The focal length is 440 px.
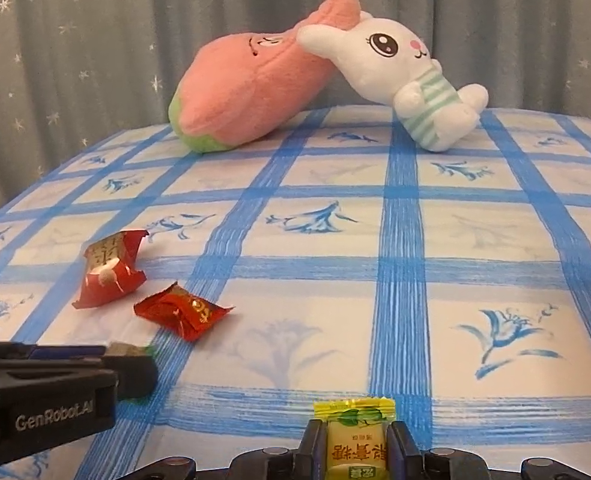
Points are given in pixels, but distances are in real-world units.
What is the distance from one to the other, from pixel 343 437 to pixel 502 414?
81mm

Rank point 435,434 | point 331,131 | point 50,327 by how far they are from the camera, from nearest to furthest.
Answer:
point 435,434, point 50,327, point 331,131

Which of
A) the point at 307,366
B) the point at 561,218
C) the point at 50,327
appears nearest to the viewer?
the point at 307,366

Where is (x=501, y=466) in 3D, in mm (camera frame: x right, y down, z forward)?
(77, 83, 141)

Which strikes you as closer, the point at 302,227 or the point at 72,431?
the point at 72,431

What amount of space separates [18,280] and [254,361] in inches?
9.38

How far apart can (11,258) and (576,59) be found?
2.606 feet

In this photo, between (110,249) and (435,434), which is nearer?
(435,434)

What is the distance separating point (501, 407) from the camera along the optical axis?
165 mm

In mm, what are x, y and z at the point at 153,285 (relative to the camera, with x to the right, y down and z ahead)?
(-91, 27, 279)

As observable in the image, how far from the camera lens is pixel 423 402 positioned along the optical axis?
6.87 inches

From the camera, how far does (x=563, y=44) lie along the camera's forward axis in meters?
0.583

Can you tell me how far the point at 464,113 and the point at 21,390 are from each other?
0.391m

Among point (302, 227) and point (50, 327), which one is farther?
point (302, 227)

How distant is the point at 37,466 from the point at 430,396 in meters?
0.185

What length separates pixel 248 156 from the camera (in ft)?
1.568

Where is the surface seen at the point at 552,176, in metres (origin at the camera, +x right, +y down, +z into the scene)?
(0.231, -0.067, 0.365)

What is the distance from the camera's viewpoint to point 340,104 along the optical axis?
0.648m

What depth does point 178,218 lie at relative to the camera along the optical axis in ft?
1.179

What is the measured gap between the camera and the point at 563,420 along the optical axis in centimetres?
15.2

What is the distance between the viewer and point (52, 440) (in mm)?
112

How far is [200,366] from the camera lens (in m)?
0.212

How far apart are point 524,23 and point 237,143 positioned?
1.441ft
